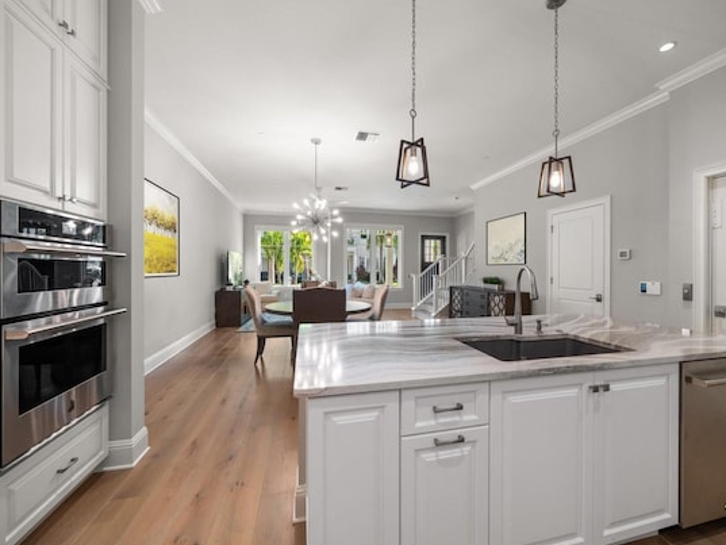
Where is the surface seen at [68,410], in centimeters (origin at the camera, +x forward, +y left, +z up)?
(180, 144, -68)

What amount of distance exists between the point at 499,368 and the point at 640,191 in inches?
136

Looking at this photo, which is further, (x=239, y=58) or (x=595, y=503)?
(x=239, y=58)

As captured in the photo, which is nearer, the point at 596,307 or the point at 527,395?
the point at 527,395

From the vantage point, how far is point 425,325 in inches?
82.6

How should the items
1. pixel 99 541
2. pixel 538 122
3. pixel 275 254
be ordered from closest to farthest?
pixel 99 541, pixel 538 122, pixel 275 254

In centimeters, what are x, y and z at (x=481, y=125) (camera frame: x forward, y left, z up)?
(401, -141, 173)

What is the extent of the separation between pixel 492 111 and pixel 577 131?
131cm

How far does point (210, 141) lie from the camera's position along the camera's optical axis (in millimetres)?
4691

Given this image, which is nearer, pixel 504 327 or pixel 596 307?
pixel 504 327

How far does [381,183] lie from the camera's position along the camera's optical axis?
6.81 meters

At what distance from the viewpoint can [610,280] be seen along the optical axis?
12.5ft

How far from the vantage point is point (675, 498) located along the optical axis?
4.77 ft

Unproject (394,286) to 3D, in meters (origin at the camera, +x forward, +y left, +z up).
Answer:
(10.00, -0.93, -0.39)

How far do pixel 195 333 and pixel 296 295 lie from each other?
9.26 feet

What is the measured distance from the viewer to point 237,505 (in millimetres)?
1863

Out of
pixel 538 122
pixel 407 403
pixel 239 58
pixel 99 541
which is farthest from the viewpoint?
pixel 538 122

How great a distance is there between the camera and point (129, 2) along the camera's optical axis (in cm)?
215

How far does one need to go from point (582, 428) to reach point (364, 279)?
8693 millimetres

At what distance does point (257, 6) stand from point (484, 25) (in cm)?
151

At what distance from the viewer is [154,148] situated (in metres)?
4.17

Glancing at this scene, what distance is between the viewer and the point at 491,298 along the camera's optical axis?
5437mm

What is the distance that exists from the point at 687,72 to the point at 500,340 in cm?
304
